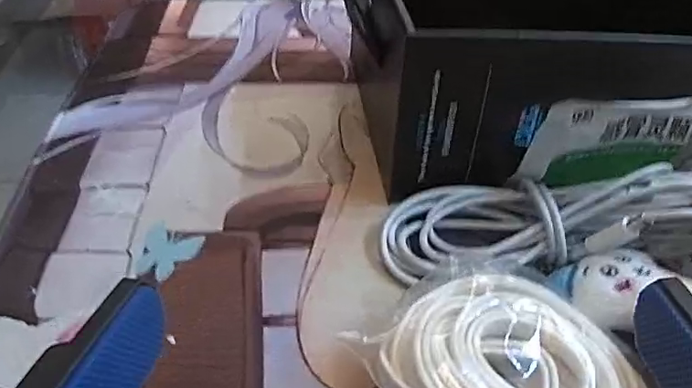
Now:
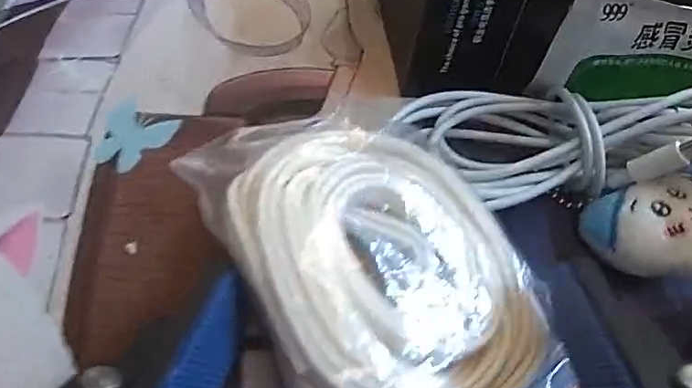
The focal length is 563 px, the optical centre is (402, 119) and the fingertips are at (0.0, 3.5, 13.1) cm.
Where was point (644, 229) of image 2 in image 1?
[596, 289]
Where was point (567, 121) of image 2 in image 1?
[535, 208]
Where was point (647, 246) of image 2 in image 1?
[598, 302]
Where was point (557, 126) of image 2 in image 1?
[531, 211]
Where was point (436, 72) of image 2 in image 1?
[414, 181]
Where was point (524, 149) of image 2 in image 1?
[500, 233]
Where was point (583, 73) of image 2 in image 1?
[558, 168]
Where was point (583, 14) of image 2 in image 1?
[556, 122]
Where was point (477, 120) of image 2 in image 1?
[462, 211]
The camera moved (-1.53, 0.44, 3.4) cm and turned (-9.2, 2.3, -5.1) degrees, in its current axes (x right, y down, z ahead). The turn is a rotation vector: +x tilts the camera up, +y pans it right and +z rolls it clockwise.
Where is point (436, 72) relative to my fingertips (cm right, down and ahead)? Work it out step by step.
Same point in image 1: (414, 181)
Lens distortion: small
With the camera's turn undone = (414, 181) rotated by (9.2, -2.3, 5.1) degrees = (390, 90)
Disparity in x = 390 - 436 = -46 px
Pixels from centre = 390 - 402 = -12 px
Depth = (focal length * move right - pixels from centre * move ahead) / disparity = (563 * (-1.53) - (-12) * 3.4) / (-46) = (-861.39 - (-40.8)) / (-46) = -820.59 / (-46) = 17.8 cm
Right of the camera = (x - centre x) * depth / focal length = (436 - 402) * 17.8 / 563 = 1.1 cm
Down from the camera = (y - centre y) * depth / focal length = (72 - 119) * 17.8 / 563 = -1.5 cm
From the fingertips = (right, down, depth) - fingertips = (1.1, -1.5, 17.8) - (0.0, 3.5, 13.1) = (1.1, -5.0, 4.7) cm
Is that point where the fingertips would close? no
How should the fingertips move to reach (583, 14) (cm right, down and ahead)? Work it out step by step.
Same point in image 1: (556, 122)
Lens distortion: too large to triangulate
Depth ~ 14.4 cm
Right of the camera ~ 4.9 cm
Down from the camera ~ -2.8 cm
From the fingertips = (right, down, depth) - fingertips = (4.9, -2.8, 14.4) - (0.0, 3.5, 13.1) = (4.9, -6.3, 1.3) cm
Is that point where the fingertips would close? no
